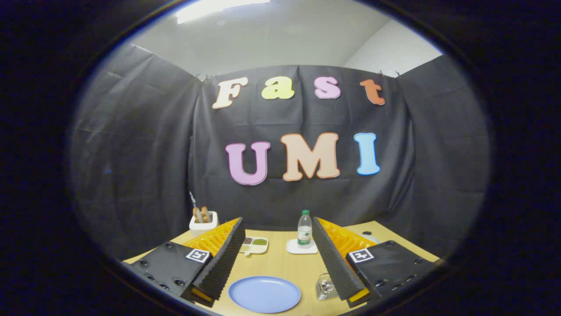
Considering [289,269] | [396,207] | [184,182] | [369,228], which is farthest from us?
[184,182]

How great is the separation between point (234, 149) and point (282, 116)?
375 millimetres

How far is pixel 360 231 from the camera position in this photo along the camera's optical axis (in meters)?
0.673

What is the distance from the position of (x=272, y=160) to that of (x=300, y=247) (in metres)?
0.559

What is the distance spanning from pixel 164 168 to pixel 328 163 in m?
1.075

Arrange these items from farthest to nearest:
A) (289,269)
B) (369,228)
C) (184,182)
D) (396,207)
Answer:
1. (184,182)
2. (396,207)
3. (369,228)
4. (289,269)

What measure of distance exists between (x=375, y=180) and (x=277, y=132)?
70.0cm

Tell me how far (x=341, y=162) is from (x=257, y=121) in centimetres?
57.5

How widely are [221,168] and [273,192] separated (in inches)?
14.64

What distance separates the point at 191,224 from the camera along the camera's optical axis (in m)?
0.461

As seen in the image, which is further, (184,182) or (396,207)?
(184,182)

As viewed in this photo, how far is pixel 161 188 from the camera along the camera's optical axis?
705mm

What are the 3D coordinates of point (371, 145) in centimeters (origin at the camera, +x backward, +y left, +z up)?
(-77.3, -54.4, 13.1)

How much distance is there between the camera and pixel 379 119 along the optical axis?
2.504 feet

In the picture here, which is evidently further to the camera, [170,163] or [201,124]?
[201,124]

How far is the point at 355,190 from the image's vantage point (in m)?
0.784

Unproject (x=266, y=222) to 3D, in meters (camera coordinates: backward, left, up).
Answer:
(-0.833, 0.108, -0.426)

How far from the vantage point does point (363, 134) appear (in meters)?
0.778

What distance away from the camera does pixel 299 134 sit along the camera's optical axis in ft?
2.679

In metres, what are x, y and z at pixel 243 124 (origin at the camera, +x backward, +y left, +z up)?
(-0.855, 0.259, 0.282)

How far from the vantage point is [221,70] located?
1470mm

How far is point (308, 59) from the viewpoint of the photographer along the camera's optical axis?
137.7 cm

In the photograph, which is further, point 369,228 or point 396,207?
point 396,207
